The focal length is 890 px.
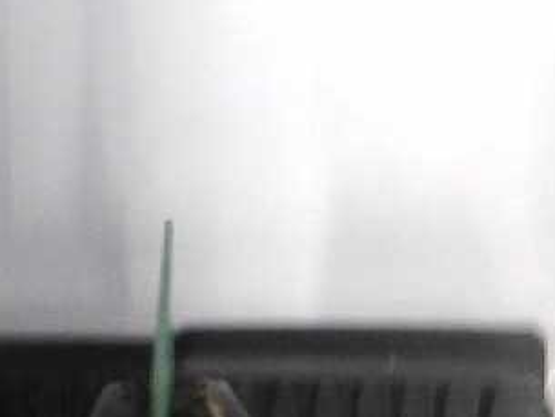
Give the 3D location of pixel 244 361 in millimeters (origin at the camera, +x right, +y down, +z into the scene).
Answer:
(-8, 39, 228)

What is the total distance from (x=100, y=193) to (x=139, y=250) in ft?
0.062

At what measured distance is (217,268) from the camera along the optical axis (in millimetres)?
242

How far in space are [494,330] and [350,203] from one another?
1.92 inches

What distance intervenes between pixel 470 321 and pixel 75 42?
129 millimetres

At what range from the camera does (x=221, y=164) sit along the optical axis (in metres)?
0.243

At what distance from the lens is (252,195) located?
0.242 metres

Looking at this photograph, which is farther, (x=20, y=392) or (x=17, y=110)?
(x=17, y=110)

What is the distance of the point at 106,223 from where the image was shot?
0.243 meters

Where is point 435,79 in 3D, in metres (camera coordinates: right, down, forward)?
(0.040, -0.033, 0.241)

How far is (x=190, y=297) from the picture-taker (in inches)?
9.51

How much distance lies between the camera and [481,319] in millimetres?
239

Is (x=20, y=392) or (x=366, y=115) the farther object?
(x=366, y=115)

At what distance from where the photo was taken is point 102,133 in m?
0.244

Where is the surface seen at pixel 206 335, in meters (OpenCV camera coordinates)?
(-0.019, 0.034, 0.240)

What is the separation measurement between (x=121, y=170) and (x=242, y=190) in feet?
0.112

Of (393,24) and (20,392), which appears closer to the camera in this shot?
(20,392)

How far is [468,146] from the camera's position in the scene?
0.241m

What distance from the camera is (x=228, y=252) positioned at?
0.793ft

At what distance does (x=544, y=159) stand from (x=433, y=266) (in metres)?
0.039

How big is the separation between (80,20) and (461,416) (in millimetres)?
142
